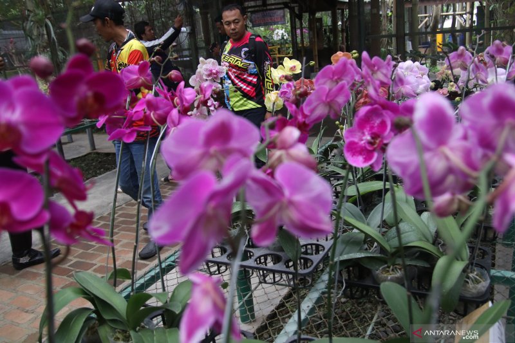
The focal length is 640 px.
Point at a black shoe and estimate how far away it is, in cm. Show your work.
Pixel: (32, 258)
Opposite edges: (12, 264), (60, 250)
Size in the image = √((60 - 12)² + (264 - 250)²) = 50 px
True size ≈ 28.3 cm
Depth = focal length · true size / size in the image = 640 · 28.3 / 50 = 362.2 cm
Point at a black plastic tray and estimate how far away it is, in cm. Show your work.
Pixel: (272, 262)
Opposite edges: (204, 265), (322, 260)
Size in the image = √((322 - 204)² + (265 - 260)²) = 118 px
True size ≈ 41.6 cm
Depth = focal length · true size / size in the image = 640 · 41.6 / 118 = 225.6 cm
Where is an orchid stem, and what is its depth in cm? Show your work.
Pixel: (334, 252)
Opposite edges: (329, 342), (347, 165)
Size in the image = √((347 - 329)² + (342 - 165)²) = 178 px
True size ≈ 48.6 cm
Depth = focal length · true size / size in the image = 640 · 48.6 / 178 = 174.7 cm
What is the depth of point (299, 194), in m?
1.402
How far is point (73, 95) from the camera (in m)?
1.447
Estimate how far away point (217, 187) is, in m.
1.335
